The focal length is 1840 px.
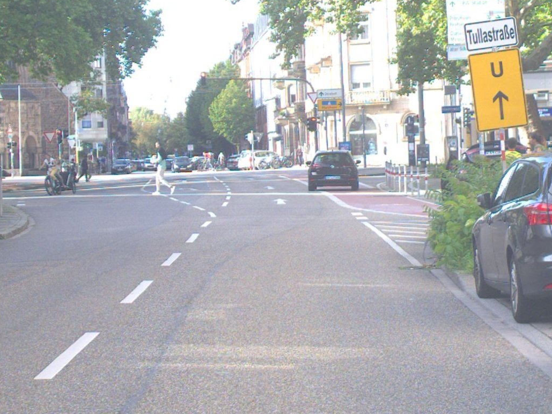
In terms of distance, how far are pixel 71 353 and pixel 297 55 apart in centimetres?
5577

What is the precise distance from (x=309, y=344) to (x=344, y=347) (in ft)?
1.22

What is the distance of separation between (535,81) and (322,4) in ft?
148

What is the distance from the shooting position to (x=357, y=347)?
47.7ft

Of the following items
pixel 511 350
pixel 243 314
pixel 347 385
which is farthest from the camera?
pixel 243 314

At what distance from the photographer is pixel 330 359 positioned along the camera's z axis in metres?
13.7

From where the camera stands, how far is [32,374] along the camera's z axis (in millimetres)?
12810

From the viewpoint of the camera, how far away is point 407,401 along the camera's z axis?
11441 mm

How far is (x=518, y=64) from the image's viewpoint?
20.8 metres

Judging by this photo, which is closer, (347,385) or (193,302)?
(347,385)

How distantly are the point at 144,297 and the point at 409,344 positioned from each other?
5.15 metres

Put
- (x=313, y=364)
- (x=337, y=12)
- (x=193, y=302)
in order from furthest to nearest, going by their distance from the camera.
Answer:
(x=337, y=12), (x=193, y=302), (x=313, y=364)

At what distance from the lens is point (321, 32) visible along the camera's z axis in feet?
223

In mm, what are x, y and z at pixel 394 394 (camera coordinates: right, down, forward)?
(748, 1183, 11671)

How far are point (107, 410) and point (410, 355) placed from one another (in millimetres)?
3664

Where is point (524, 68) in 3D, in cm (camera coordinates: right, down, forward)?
(282, -156, 2079)

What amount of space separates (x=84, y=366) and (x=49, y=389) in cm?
129

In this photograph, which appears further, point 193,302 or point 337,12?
point 337,12

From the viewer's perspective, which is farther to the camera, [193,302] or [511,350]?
[193,302]

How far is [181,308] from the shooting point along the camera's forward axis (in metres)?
18.0

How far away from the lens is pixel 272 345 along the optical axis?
579 inches

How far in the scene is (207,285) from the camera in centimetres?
2095

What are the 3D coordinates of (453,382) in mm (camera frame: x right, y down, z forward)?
(1196, 1174, 12392)
